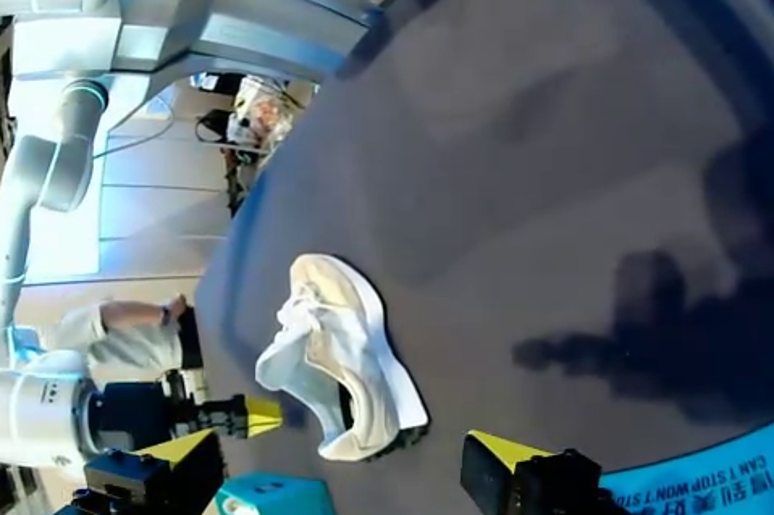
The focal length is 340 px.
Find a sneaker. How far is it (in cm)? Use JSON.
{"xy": [333, 357], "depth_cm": 35.5}
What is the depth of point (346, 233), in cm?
47.7
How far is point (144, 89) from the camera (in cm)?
55.6
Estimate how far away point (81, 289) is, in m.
1.802
